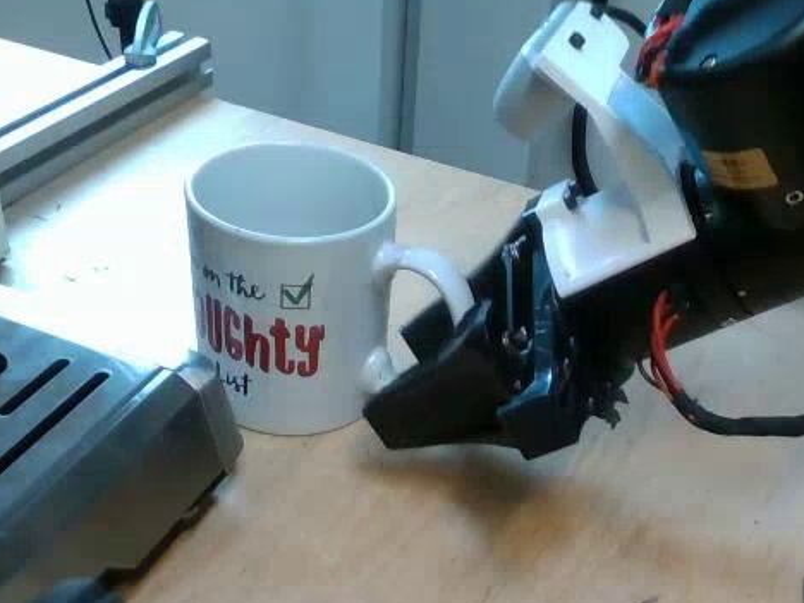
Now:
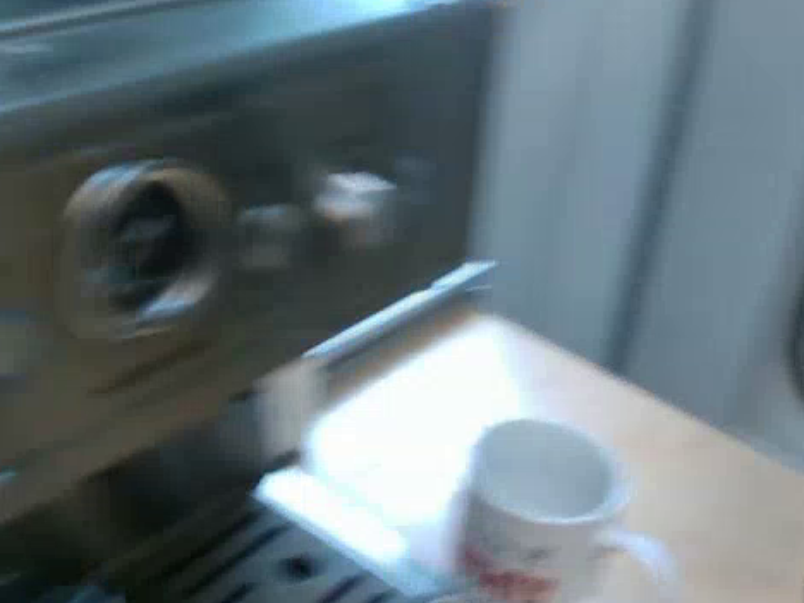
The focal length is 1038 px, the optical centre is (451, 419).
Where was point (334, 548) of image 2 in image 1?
[23, 338]
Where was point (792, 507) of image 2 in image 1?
hidden
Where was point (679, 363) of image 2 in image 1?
hidden
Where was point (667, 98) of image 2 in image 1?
out of view
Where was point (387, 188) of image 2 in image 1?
out of view
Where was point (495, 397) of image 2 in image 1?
hidden
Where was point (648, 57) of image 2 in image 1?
out of view
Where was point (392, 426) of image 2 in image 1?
[114, 227]
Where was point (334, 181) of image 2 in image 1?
out of view
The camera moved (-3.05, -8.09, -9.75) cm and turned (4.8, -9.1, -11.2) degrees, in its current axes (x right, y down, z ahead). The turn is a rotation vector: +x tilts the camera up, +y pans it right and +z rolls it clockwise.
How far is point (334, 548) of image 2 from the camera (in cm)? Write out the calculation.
Same point in image 1: (23, 338)
Lens distortion: small
Corrected for the turn = (23, 338) rotated by (-4.8, 9.1, 11.2) degrees = (220, 365)
Parallax in y = 365 − 548 = -183 px
Pixels from centre = 365 − 419 = -54 px
Depth = (focal length × move down − pixels from centre × move ahead) / parallax = (1038 × (-8.09) − (-54) × (-9.75)) / (-183) = (-8397.42 − 526.5) / (-183) = -8923.92 / (-183) = 48.8 cm
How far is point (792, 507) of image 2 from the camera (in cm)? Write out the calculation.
Same point in image 1: hidden, so can't triangulate
Estimated depth ≈ 65.8 cm
